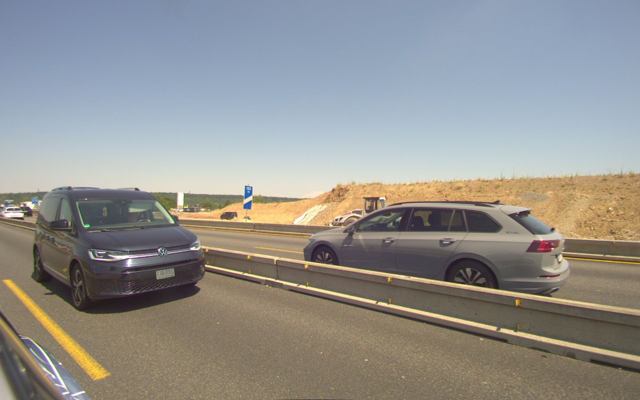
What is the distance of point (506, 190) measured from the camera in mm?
35878

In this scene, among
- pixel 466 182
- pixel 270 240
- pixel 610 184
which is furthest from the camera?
pixel 466 182

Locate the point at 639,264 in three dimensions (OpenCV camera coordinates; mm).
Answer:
(3526, 689, 3616)

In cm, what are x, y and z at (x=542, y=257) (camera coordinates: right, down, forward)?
(282, 70, 411)

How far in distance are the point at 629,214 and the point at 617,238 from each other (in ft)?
104

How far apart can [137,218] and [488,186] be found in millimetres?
38785

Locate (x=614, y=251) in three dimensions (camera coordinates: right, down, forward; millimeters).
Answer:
(3372, 577, 3741)

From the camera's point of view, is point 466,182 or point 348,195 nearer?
point 466,182

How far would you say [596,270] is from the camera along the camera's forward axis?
3.80m

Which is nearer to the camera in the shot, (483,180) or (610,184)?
(610,184)

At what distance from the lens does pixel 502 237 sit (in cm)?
448

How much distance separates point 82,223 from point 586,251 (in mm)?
7960

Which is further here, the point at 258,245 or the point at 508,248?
the point at 258,245

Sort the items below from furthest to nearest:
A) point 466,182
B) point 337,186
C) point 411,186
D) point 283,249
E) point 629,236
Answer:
1. point 337,186
2. point 411,186
3. point 466,182
4. point 283,249
5. point 629,236

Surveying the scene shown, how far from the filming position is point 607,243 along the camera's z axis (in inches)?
150

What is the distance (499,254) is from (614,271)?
1.14m

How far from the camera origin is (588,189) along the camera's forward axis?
31179 millimetres

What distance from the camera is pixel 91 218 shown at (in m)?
7.49

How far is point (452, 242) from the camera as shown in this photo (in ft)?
15.7

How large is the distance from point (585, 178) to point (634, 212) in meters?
6.91

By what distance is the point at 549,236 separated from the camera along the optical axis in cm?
415

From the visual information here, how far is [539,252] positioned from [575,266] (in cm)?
38

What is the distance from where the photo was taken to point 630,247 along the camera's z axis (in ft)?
12.1
